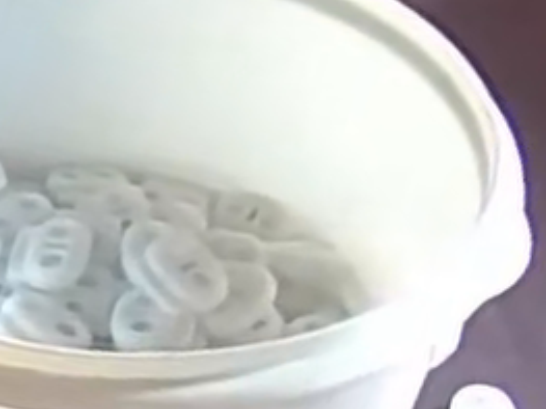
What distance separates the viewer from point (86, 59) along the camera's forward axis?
14.50 inches

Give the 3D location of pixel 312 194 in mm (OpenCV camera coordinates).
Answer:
(10, -3, 377)

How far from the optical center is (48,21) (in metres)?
0.359

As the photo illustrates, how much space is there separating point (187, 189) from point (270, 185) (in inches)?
0.90

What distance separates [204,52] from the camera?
36.9 centimetres

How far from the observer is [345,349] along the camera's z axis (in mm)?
246

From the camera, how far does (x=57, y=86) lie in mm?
370

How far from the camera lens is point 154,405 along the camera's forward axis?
0.772 feet

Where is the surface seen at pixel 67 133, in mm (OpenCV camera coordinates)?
(-55, -19, 377)

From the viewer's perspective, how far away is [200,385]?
0.237 metres

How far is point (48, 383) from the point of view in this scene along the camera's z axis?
9.19 inches

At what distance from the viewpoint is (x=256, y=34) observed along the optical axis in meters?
0.365

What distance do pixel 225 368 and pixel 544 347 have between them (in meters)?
0.144

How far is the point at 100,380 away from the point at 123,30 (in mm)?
152

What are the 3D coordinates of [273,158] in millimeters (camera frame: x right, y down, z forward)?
(0, -12, 377)
